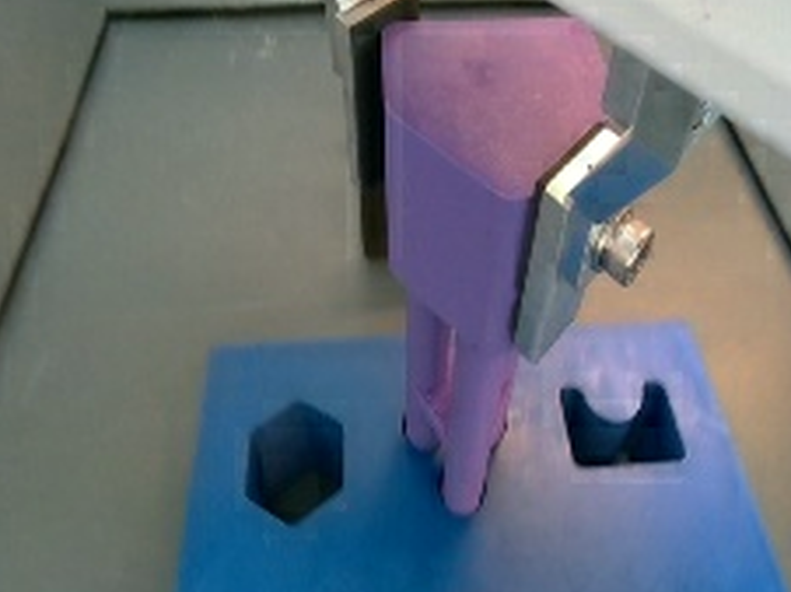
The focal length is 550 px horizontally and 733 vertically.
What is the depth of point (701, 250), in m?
0.36
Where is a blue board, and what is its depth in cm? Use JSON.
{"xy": [617, 579], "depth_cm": 20.8}
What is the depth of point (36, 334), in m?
0.31
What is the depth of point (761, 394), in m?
0.31
